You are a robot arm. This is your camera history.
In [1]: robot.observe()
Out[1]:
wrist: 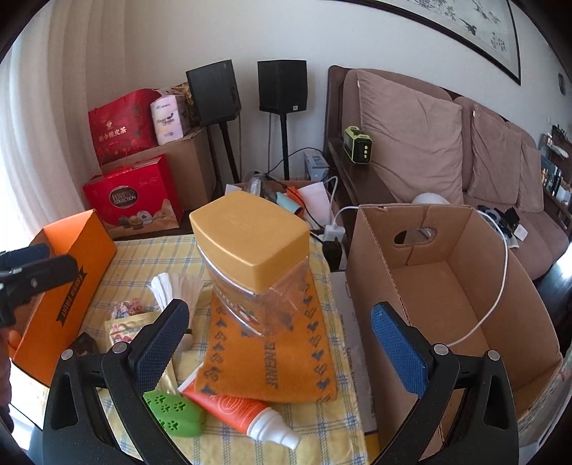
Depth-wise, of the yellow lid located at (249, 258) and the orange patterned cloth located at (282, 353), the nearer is the yellow lid.
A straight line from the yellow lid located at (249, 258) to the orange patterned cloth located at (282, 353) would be twelve centimetres long.
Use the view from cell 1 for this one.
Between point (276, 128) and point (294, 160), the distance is nineteen centimetres.
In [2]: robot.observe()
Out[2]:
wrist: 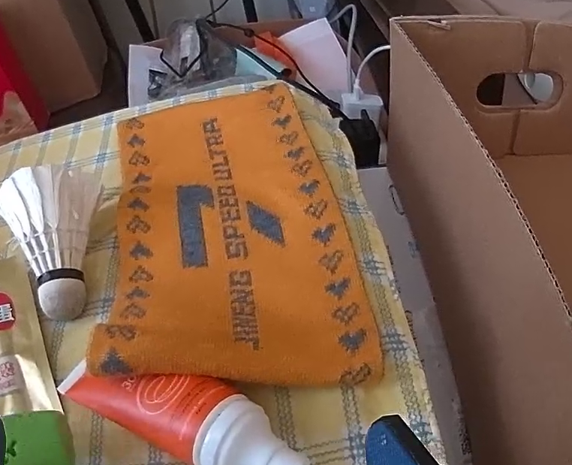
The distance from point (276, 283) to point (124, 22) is ninety-one centimetres.
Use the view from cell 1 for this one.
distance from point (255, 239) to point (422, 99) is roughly ninety-six centimetres
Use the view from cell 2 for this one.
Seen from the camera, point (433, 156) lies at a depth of twenty-eight centimetres.
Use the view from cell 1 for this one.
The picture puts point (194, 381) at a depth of seventeen centimetres.
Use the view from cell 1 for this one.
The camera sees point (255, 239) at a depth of fourteen centimetres.
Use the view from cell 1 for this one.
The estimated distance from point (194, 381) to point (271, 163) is ninety-nine centimetres.
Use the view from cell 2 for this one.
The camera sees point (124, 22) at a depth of ninety-one centimetres.
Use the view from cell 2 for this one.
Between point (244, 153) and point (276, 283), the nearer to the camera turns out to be point (276, 283).
